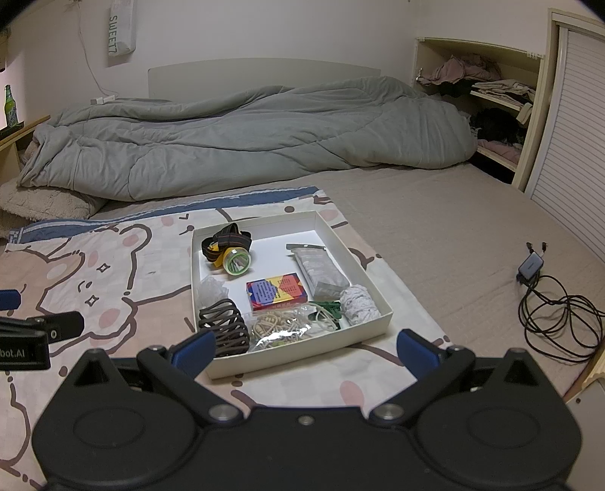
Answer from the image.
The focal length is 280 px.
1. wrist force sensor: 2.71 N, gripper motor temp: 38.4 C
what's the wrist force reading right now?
The wrist force sensor reads 2.71 N.
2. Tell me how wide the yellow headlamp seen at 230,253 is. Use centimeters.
I'd estimate 8.5 cm.
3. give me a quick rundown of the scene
It's a bedroom, with a rumpled grey duvet across the bed and shelves of folded clothes in the far corner. A white shallow box of small items, including a headlamp and a clear packet, sits on a cartoon-print cloth in front of the gripper. A coiled black cable with a small adapter lies off to the right.
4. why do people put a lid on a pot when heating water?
The lid traps heat and steam, so the water boils faster and uses less energy.
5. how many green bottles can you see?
Just one.
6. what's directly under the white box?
A cartoon-print cloth.
